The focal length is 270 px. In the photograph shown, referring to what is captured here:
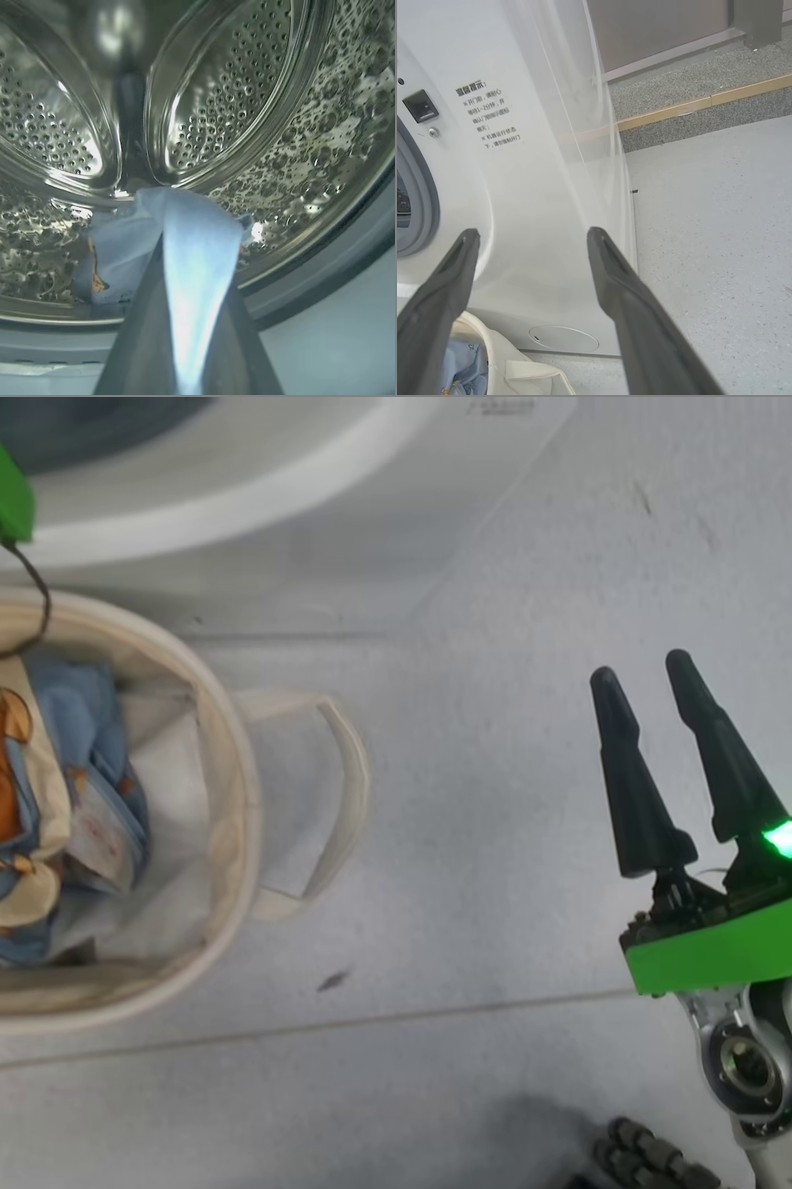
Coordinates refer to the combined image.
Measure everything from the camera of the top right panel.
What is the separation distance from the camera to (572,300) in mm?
329

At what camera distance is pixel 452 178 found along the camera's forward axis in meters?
0.232

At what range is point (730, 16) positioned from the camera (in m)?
0.924

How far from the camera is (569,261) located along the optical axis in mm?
275

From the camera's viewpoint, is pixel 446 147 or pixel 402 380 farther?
pixel 446 147

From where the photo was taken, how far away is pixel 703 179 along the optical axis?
749 mm

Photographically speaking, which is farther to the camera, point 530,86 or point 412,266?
point 412,266

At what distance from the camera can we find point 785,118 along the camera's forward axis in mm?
837

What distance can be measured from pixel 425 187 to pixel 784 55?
38.89 inches

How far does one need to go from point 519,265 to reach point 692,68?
91.2 cm

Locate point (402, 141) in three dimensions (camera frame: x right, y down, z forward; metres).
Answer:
(-0.166, -0.049, 0.204)

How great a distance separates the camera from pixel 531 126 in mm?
176

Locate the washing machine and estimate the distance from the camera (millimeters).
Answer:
[512,191], 215 millimeters

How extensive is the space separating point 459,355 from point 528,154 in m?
0.322

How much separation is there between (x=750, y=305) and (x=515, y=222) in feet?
1.433

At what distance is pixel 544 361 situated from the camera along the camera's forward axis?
471 mm

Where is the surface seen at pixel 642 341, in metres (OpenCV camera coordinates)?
(0.011, 0.035, 0.069)

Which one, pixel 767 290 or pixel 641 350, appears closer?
pixel 641 350
